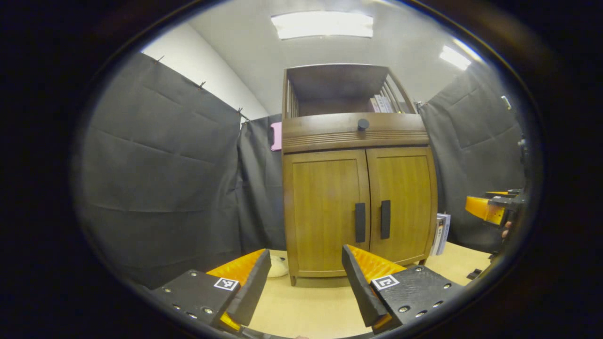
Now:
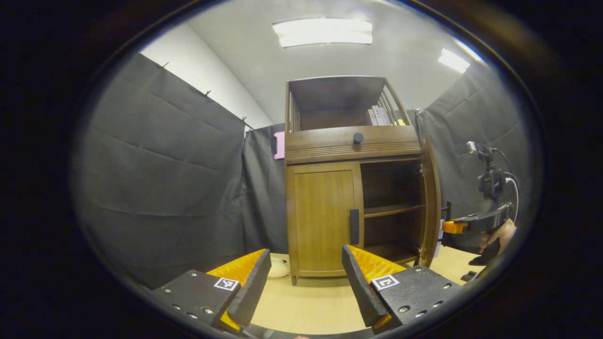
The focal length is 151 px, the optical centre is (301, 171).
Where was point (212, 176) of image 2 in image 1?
[207, 168]
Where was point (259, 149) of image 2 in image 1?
[255, 140]
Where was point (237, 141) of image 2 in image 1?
[233, 133]
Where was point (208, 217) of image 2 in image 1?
[204, 210]
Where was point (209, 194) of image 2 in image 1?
[204, 187]
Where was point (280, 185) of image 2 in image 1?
[274, 177]
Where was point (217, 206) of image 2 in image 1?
[213, 199]
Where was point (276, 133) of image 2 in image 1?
[273, 124]
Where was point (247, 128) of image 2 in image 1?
[243, 119]
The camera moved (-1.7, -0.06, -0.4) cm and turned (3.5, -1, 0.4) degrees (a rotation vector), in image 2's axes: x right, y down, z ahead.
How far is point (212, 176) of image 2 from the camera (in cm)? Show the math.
Match in image 1: (207, 168)
Lens distortion: too large to triangulate
Depth ≈ 86.9 cm
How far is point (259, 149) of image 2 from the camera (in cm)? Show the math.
Match in image 1: (255, 140)
Lens distortion: too large to triangulate
Depth ≈ 110.1 cm
